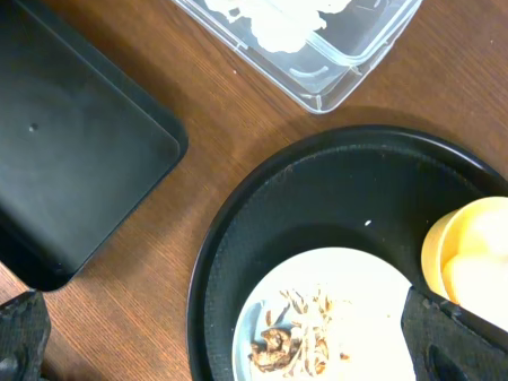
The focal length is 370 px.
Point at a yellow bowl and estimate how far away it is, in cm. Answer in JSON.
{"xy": [497, 226], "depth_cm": 33.9}
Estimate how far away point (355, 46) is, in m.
0.380
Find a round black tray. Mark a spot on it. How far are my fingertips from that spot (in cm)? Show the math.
Where the fingertips would meet: pixel (225, 308), depth ~ 9.5 cm
Round black tray: pixel (357, 188), depth ~ 36.5 cm
Ahead = object depth - fingertip depth = 36.5 - 9.5 = 27.0 cm
Right of the fingertips ~ 12.9 cm
Down from the fingertips ~ -2.4 cm
Distance = sqrt(ahead**2 + right**2 + down**2) = sqrt(27.0**2 + 12.9**2 + (-2.4)**2) = 30.0 cm
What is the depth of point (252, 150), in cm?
36.5
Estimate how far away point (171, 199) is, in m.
0.353
